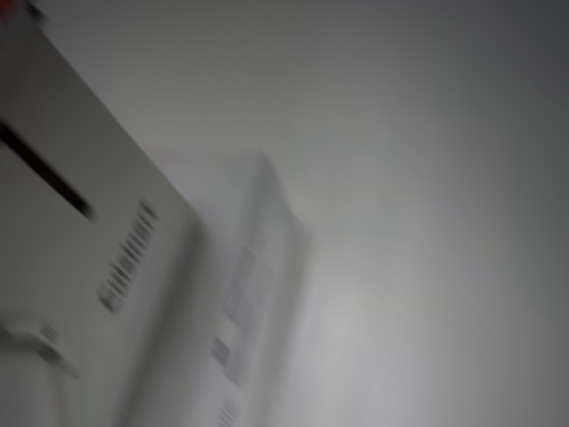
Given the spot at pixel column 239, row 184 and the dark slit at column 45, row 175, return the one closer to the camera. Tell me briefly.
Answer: Looks like the dark slit at column 45, row 175.
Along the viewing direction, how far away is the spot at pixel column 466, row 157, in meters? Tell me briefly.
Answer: Roughly 0.299 meters from the viewpoint.
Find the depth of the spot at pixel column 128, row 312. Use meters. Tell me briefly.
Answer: Roughly 0.205 meters from the viewpoint.
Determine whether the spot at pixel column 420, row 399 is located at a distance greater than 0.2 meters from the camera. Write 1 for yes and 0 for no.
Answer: 1
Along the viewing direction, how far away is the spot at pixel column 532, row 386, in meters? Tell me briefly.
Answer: 0.229 meters or so.
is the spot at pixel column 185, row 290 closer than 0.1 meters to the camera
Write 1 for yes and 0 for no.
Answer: 0
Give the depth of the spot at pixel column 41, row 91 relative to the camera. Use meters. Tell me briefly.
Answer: About 0.165 meters from the camera.
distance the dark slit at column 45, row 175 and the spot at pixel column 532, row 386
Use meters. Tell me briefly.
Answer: 0.206 meters
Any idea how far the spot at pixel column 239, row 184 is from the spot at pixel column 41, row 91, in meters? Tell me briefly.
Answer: 0.106 meters or so.
